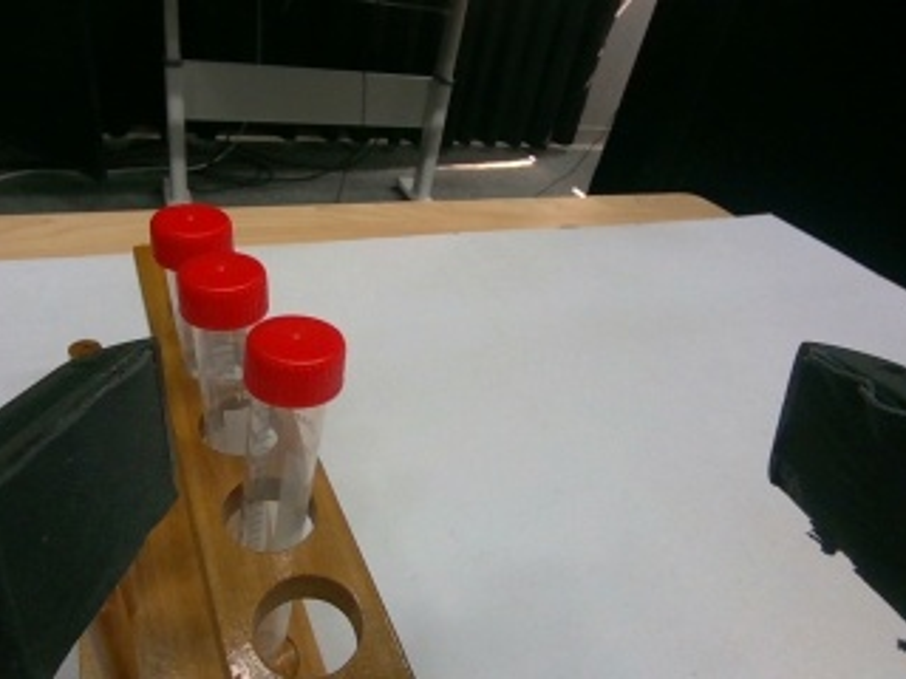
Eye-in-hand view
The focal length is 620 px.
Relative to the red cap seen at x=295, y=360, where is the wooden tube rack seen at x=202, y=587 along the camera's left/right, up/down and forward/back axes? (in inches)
left by 1.0; down by 2.1; forward by 0.8

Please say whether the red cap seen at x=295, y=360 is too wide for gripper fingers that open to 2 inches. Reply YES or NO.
NO

